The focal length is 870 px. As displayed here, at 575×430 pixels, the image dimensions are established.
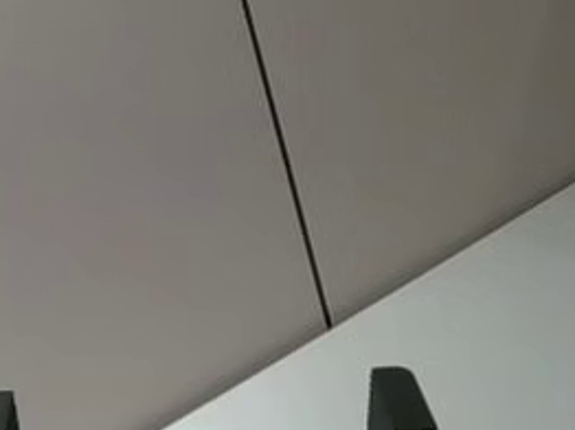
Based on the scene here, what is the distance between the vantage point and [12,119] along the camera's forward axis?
18.37 inches

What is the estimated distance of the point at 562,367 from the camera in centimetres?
55.2

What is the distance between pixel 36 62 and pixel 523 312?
1.163 ft

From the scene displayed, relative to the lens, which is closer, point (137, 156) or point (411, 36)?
point (137, 156)

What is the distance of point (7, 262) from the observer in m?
0.486

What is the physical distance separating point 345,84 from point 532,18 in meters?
0.179

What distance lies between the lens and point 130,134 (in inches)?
20.11

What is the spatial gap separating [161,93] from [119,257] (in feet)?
0.341

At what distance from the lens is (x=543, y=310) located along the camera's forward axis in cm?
60.4

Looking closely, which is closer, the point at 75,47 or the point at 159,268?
the point at 75,47

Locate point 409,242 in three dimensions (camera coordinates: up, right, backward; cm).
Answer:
(-1.8, 8.6, -66.2)

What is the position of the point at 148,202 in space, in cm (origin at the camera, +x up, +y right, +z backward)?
(0.8, -8.6, -52.9)

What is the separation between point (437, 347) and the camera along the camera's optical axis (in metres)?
0.588

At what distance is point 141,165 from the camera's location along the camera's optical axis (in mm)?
521

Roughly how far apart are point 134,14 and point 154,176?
10.0 centimetres

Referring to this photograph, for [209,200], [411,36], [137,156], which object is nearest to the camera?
[137,156]

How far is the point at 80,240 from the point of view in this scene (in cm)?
50.9

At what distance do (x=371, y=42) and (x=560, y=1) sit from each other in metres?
0.185

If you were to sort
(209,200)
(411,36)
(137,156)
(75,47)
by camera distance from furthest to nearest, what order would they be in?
(411,36) → (209,200) → (137,156) → (75,47)

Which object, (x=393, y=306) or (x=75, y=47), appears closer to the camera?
(x=75, y=47)

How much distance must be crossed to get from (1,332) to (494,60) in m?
0.408

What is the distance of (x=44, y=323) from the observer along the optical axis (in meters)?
0.509

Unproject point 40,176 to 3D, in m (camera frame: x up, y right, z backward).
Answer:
(0.022, -0.142, -0.485)
